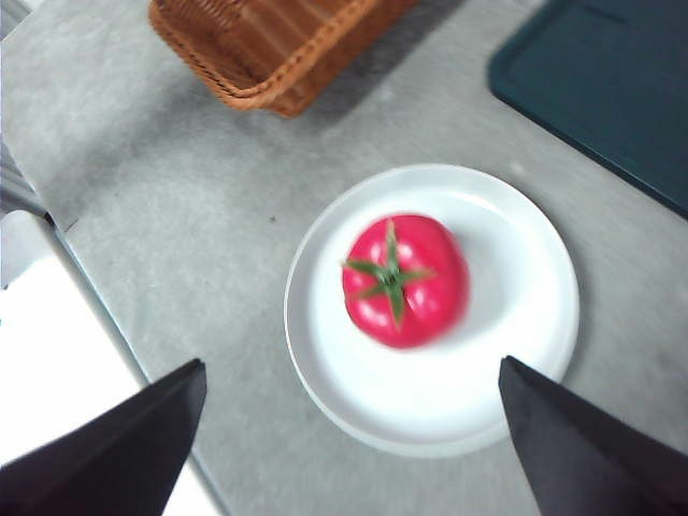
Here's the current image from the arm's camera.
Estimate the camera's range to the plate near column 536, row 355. Around 28.6 cm.
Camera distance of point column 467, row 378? Around 29.6 cm.
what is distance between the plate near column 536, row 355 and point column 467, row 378 Around 4.3 cm.
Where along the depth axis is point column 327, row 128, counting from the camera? Around 40.1 cm.
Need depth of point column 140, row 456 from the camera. Around 9.1 cm.
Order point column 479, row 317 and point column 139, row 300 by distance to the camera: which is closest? Point column 479, row 317.
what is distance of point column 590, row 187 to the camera Around 31.5 cm.
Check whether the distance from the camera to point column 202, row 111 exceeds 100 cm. No.
